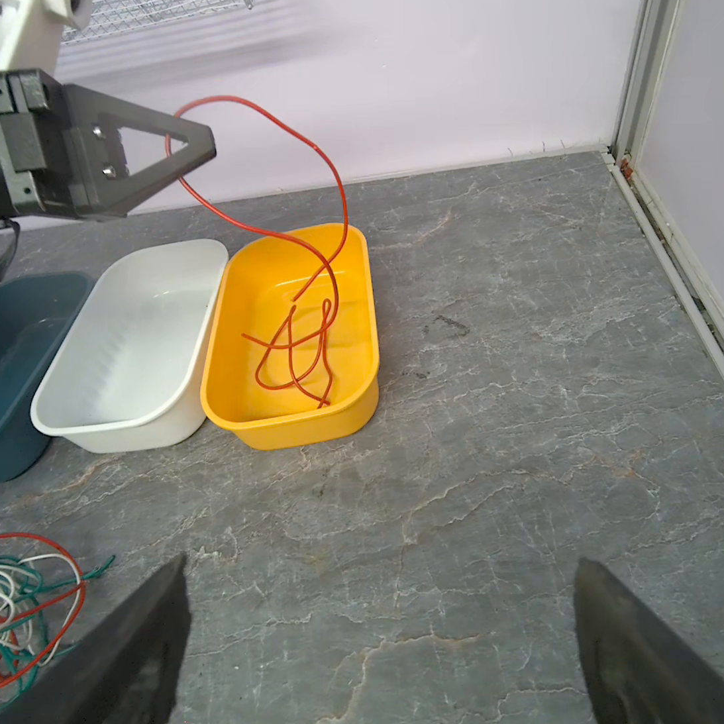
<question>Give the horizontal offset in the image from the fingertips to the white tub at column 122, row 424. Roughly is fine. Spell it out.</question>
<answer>Left two hundred twenty-three millimetres.</answer>
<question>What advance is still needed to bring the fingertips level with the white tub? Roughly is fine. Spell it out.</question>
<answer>Two hundred fifty-five millimetres.</answer>
